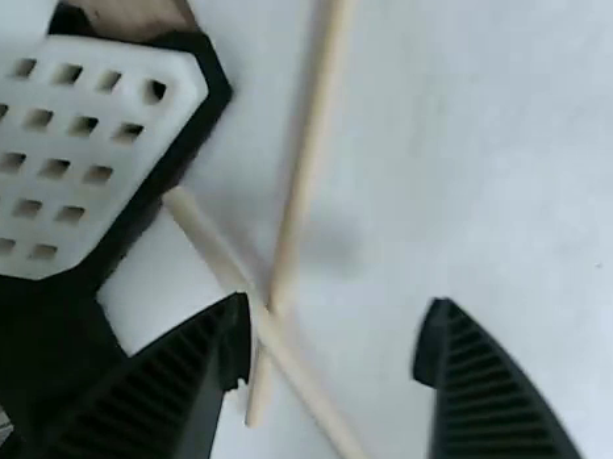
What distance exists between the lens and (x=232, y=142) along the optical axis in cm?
14.6

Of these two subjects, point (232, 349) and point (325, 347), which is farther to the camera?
point (325, 347)

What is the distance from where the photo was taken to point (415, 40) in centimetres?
14.0

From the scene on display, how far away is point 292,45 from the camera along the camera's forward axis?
5.51 inches

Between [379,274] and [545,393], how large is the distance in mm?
57

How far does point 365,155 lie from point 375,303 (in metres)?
0.039

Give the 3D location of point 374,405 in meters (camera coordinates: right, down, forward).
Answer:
(0.019, 0.049, 0.166)

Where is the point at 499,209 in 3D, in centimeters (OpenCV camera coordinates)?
(4.7, -0.5, 15.0)

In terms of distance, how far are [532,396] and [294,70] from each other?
0.087 m

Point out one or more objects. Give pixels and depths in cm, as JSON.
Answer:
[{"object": "white perforated arm plate", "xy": [55, 150], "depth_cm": 13.2}]

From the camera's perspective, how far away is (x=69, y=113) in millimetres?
130

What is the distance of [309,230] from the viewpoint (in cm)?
15.2

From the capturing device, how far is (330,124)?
0.145 metres

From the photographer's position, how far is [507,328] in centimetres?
15.9

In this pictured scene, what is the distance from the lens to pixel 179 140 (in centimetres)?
14.0

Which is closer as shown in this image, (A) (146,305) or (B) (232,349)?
(B) (232,349)

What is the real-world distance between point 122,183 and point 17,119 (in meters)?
0.026
